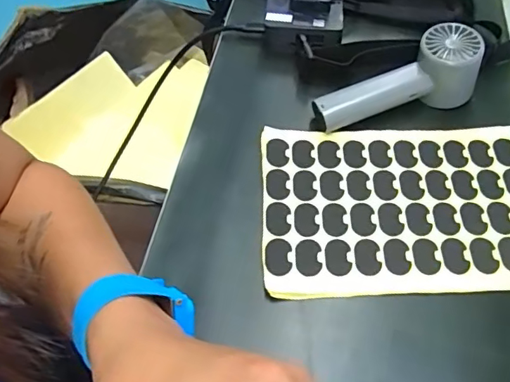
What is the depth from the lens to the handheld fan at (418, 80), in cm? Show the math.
Edge pixels: (321, 130), (479, 32)
Physical size parallel to the image plane ≈ 16.8 cm
Size in pixels = √((479 − 321)² + (130 − 32)²) = 186 px
Focal length ≈ 490 px
Depth = focal length × physical size / size in pixels = 490 × 16.8 / 186 = 44.3 cm
